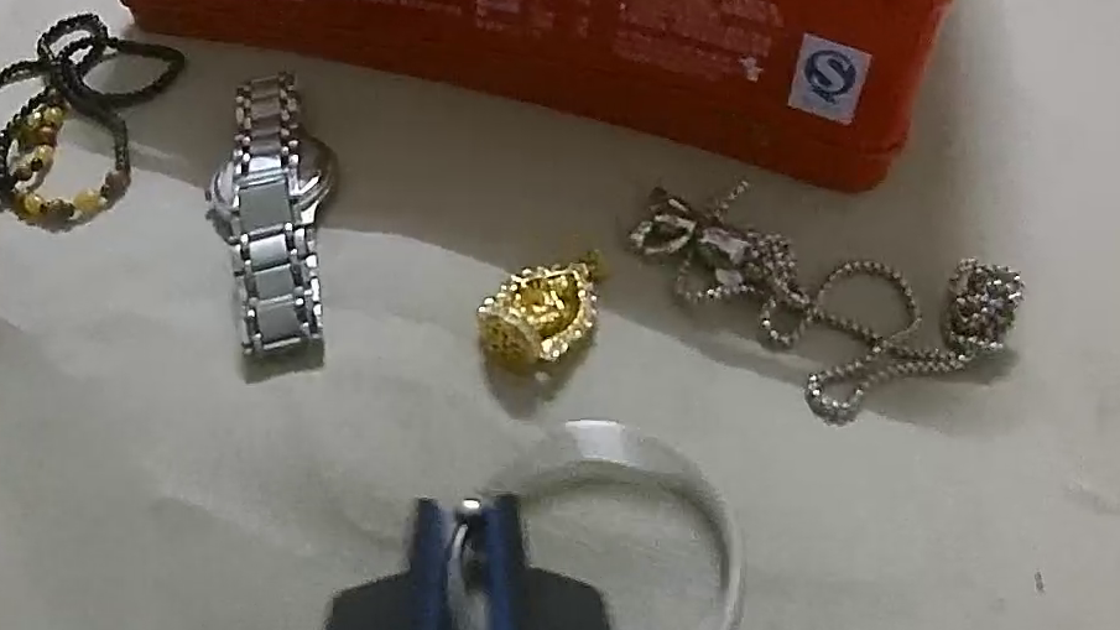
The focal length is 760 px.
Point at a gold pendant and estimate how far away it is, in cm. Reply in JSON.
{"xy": [543, 321], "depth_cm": 14.2}
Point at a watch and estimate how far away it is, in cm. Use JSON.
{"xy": [277, 222], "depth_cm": 16.0}
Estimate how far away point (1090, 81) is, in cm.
18.1
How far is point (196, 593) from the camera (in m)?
0.122
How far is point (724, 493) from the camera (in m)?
0.125
